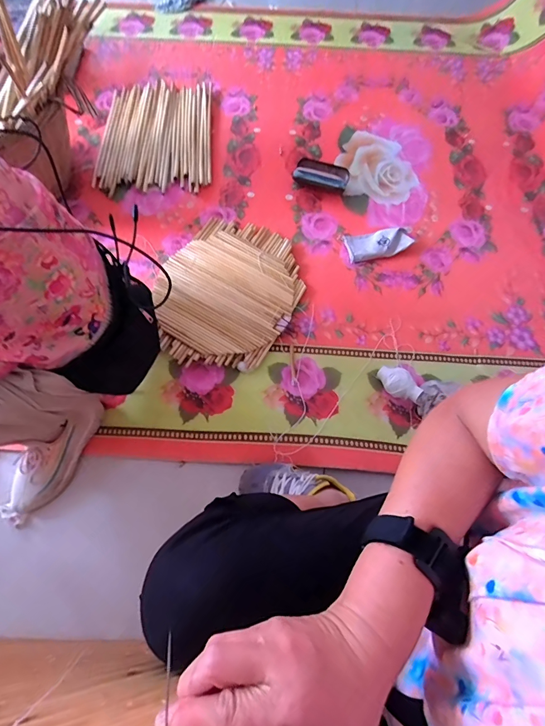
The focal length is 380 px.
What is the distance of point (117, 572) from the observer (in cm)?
74.1

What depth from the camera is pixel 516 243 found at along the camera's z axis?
3.387 ft

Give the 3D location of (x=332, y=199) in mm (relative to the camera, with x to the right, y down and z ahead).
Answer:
(171, -463, 1063)

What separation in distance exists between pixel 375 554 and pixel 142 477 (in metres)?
0.555

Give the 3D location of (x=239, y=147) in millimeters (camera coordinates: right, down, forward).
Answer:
(-101, -669, 1162)

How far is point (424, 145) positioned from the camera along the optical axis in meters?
1.135

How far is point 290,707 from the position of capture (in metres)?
0.213

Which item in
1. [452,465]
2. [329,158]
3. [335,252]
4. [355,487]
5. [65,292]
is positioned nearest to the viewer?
[452,465]

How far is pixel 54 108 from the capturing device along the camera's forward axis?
34.39 inches

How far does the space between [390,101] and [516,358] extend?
3.015 feet

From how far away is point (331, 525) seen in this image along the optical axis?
398mm

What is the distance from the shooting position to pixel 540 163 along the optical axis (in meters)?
1.123

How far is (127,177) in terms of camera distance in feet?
3.559

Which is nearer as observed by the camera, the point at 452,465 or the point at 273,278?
the point at 452,465

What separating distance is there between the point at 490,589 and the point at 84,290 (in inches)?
24.83

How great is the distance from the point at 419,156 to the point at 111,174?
0.918m

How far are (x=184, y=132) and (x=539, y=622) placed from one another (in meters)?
1.369

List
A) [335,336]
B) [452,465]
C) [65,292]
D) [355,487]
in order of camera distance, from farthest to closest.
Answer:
[335,336] > [355,487] > [65,292] > [452,465]

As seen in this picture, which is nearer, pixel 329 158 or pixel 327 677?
pixel 327 677

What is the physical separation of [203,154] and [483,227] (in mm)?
848

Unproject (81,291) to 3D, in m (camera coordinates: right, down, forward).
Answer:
(-0.304, -0.114, 0.595)

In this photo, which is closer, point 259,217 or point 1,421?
point 1,421

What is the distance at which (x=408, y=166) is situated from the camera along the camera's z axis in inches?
44.64
